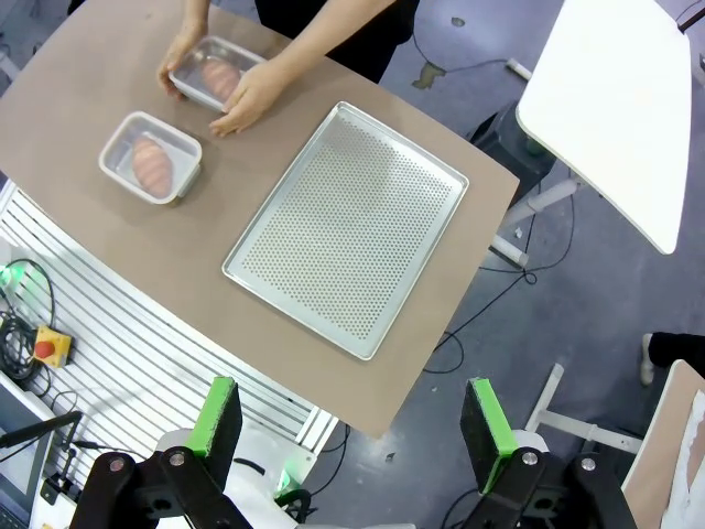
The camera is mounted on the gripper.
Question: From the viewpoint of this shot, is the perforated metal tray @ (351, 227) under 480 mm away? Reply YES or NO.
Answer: NO

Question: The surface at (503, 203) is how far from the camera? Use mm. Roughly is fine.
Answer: about 775 mm

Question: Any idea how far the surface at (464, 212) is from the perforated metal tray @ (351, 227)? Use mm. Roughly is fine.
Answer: about 226 mm

